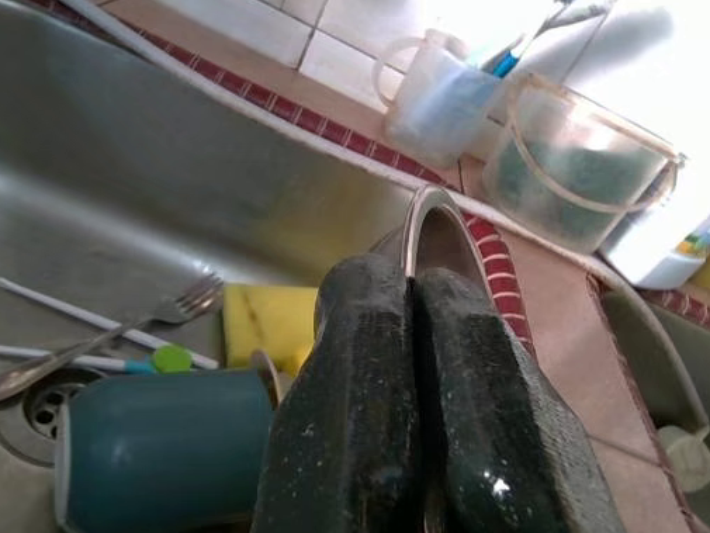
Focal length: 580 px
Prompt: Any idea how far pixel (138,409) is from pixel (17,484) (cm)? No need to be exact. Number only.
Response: 8

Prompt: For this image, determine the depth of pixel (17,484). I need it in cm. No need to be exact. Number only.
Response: 29

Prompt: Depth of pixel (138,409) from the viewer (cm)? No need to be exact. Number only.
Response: 27

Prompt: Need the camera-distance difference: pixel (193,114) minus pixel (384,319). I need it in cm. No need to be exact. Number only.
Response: 31

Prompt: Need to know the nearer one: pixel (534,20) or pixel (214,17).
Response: pixel (534,20)

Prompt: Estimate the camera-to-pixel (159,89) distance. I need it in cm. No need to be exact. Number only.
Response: 37

